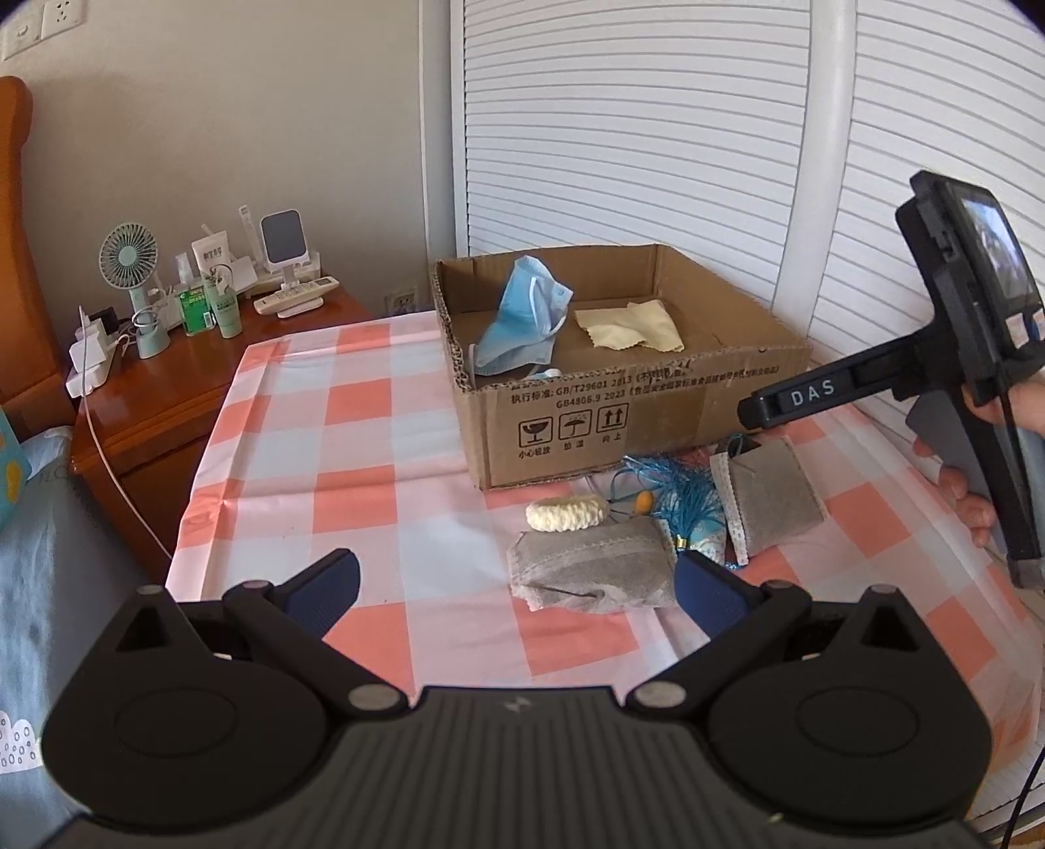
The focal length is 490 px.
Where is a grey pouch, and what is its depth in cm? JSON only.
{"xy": [771, 502], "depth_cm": 26.5}
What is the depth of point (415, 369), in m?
0.426
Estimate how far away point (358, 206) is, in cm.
90.2
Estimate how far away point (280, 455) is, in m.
0.334
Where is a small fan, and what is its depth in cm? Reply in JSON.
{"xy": [128, 255], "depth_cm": 51.6}
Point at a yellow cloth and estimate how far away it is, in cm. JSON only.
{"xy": [618, 328], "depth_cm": 41.4}
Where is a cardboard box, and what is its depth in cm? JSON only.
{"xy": [637, 402], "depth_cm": 29.1}
